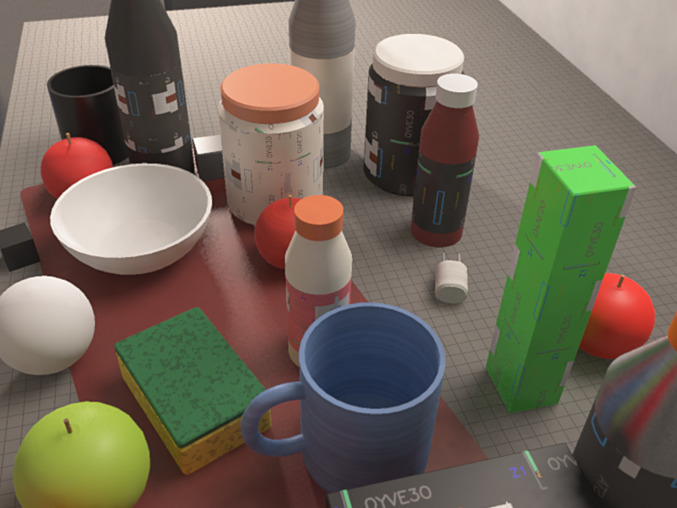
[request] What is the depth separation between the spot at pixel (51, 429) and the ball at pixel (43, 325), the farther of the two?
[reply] approx. 7.1 centimeters
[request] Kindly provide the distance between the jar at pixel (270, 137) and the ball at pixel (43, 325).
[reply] approx. 21.9 centimeters
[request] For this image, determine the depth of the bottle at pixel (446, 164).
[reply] approx. 54.9 centimeters
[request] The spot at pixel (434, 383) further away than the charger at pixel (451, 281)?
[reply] no
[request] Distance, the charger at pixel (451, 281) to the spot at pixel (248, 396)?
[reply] approx. 18.9 centimeters
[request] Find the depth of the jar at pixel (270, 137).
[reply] approx. 55.1 centimeters
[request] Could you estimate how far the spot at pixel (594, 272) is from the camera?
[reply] approx. 39.8 centimeters
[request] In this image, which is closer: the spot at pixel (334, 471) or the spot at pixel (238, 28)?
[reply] the spot at pixel (334, 471)
